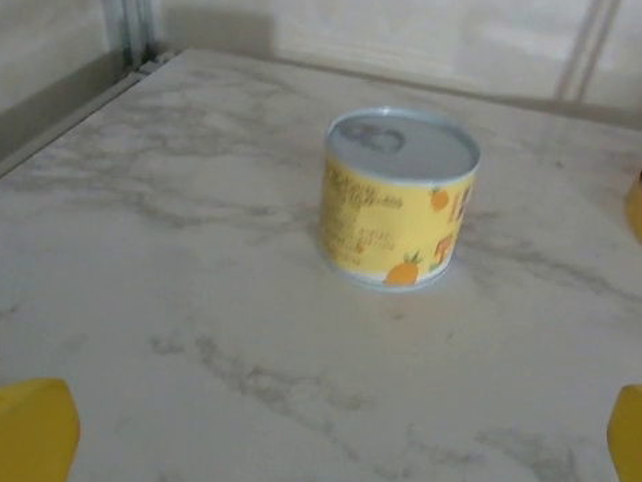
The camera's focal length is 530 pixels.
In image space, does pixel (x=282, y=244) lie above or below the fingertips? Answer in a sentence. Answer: Pixel (x=282, y=244) appears above the fingertips in the frame.
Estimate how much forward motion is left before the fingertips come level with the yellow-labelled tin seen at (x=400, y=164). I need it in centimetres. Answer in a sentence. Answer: The approach-axis offset between the TCP and the yellow-labelled tin seen at (x=400, y=164) is 15.8 cm.
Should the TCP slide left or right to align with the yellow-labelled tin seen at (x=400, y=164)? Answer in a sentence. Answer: With respect to the fingers, the yellow-labelled tin seen at (x=400, y=164) is located on the right.
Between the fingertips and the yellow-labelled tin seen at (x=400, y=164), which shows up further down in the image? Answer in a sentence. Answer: The fingertips are further down in the image.
